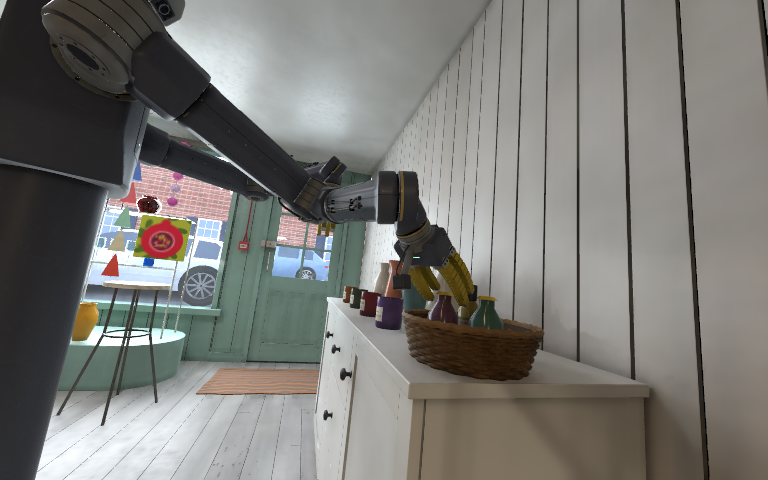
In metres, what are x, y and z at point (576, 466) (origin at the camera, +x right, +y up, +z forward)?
(0.311, -0.366, 0.454)

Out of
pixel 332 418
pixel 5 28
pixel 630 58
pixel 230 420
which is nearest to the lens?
pixel 5 28

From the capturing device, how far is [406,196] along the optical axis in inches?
16.76

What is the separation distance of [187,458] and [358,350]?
4.233ft

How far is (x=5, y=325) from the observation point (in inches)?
17.94

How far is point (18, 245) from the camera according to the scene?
18.43 inches

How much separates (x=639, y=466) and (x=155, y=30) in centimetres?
108.4

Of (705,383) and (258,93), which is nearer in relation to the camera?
(705,383)

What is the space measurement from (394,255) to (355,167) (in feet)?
5.005

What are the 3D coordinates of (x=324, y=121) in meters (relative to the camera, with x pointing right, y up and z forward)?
(-0.492, 0.981, 2.326)

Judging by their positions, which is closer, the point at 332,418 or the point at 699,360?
the point at 699,360

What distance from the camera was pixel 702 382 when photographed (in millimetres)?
448

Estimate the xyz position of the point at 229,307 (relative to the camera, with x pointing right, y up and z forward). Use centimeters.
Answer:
(-156.0, -68.2, 283.9)

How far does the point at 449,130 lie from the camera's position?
4.803 feet

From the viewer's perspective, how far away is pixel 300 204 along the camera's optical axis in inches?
26.88

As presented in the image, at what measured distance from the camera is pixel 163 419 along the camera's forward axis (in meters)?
1.663

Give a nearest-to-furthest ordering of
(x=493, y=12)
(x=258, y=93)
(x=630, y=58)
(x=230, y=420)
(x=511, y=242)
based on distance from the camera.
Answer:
(x=630, y=58) → (x=511, y=242) → (x=493, y=12) → (x=230, y=420) → (x=258, y=93)

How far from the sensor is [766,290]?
393mm

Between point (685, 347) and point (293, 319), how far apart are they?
3.013 meters

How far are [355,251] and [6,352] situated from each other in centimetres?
281.0

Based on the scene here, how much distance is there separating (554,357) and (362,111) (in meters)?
2.016

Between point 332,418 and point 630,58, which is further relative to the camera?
point 332,418

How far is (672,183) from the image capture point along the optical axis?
51.4cm
